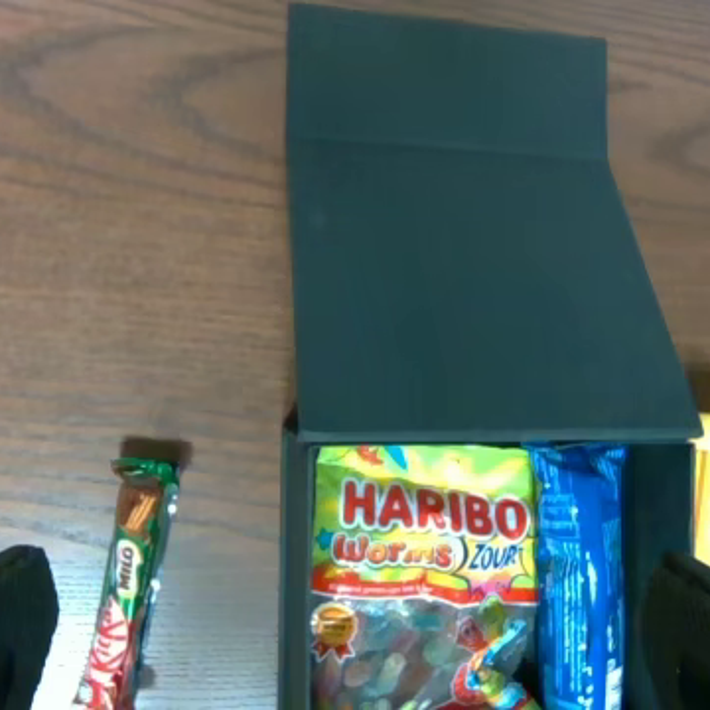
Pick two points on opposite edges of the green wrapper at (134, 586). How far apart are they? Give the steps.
Actual size ≈ 2.6 cm
Edges: (104, 581), (156, 590)
Size in the image = √((156 - 104)² + (590 - 581)²) = 53 px
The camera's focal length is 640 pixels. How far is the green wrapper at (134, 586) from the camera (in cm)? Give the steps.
Depth = focal length · actual size / size in the image = 640 · 2.6 / 53 = 31.4 cm
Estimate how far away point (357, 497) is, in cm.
34.9
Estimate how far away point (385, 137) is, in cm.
36.9
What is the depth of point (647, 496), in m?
0.35
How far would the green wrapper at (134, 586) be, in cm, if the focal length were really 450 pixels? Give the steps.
Depth = focal length · actual size / size in the image = 450 · 2.6 / 53 = 22.1 cm
